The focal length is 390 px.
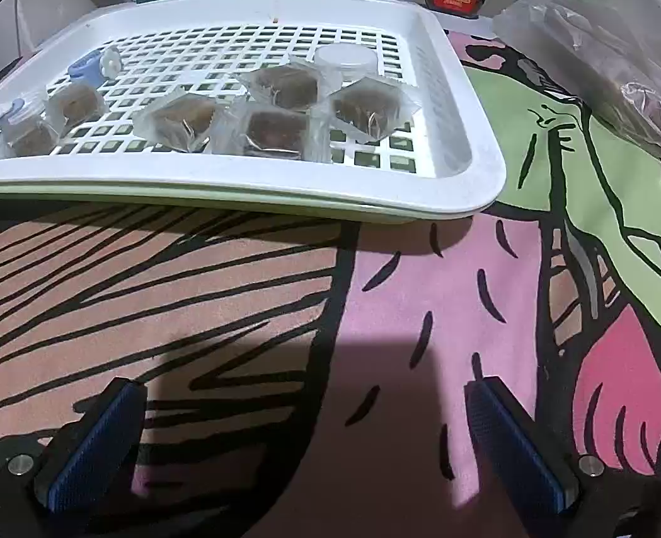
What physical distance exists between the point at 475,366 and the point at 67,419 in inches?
5.40

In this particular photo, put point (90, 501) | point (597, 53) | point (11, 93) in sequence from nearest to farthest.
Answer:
point (90, 501)
point (11, 93)
point (597, 53)

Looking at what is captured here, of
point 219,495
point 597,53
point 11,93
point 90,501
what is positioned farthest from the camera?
point 597,53

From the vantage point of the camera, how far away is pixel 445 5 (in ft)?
1.216

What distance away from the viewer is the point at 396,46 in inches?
9.96

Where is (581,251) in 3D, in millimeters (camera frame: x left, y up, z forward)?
(-116, 8, 151)

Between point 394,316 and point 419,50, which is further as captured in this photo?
point 419,50

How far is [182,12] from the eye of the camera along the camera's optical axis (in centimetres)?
26.9

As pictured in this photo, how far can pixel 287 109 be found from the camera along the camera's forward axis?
147mm

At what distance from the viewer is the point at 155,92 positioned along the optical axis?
0.200m

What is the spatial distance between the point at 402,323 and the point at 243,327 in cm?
5.4

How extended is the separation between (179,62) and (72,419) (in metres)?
0.233

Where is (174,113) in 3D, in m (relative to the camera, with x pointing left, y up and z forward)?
(0.066, 0.067, 0.148)

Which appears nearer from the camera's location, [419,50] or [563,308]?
[563,308]

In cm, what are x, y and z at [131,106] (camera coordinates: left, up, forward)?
(11.5, 9.6, 19.0)

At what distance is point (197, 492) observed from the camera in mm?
92

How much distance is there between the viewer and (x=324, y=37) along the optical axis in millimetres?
256

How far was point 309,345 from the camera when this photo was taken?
0.403ft

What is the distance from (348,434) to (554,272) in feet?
0.352

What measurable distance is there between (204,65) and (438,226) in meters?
0.184

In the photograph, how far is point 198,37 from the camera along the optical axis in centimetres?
25.6

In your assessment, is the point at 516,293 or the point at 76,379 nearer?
the point at 76,379
